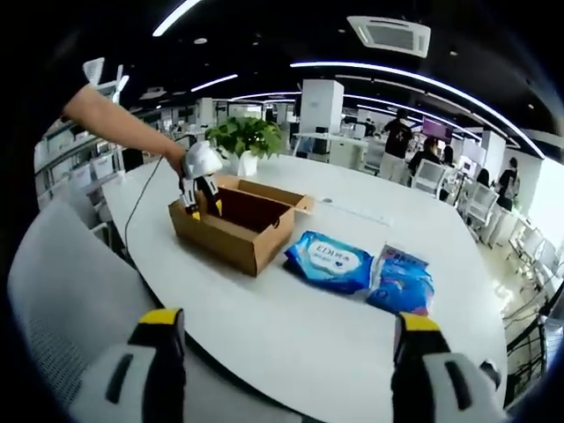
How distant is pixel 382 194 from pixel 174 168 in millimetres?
835

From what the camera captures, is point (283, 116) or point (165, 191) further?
point (283, 116)

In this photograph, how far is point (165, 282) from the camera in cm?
31.0

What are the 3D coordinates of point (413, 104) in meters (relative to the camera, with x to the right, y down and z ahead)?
(4.172, -4.123, 4.166)

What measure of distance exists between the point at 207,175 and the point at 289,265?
0.290 meters

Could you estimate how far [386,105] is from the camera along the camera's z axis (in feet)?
15.823

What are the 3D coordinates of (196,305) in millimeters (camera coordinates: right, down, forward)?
(-168, 141, 281)

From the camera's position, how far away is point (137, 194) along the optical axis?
679mm

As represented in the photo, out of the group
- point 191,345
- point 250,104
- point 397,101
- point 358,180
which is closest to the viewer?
point 191,345

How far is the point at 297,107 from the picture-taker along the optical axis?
531.6 cm

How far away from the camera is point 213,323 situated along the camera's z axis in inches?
10.12

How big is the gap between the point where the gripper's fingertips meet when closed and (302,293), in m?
0.213

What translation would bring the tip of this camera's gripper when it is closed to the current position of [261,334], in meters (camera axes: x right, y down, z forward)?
(-0.055, 0.112, 0.125)

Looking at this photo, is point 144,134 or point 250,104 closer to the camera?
point 144,134

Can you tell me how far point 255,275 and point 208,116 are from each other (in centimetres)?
698.8

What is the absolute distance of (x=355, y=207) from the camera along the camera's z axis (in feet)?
2.123

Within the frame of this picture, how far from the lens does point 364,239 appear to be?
0.485m

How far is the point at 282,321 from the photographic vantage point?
0.276 meters

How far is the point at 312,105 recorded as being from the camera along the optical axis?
192.59 inches

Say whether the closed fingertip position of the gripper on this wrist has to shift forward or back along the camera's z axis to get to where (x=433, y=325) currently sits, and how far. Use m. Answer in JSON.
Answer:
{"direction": "back", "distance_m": 0.058}

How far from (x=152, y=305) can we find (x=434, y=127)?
3.769 m

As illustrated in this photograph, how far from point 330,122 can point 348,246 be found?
18.811 ft

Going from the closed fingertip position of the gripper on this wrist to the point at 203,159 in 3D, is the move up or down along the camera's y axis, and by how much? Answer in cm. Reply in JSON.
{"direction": "up", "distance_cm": 19.3}

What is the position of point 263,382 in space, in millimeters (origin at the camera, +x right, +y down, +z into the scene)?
(-35, 213, 185)

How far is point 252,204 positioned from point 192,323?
12.49 inches

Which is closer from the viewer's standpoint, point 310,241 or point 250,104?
point 310,241

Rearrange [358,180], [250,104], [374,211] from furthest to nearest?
[250,104]
[358,180]
[374,211]
